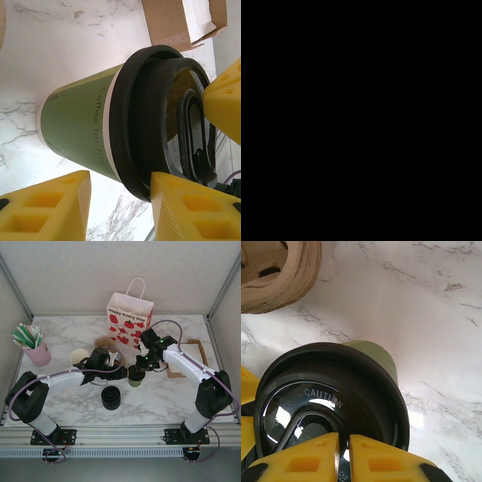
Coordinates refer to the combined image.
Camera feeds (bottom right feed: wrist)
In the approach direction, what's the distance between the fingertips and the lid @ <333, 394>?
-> 0.006 m
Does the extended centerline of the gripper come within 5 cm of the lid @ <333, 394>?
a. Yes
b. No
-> a. Yes
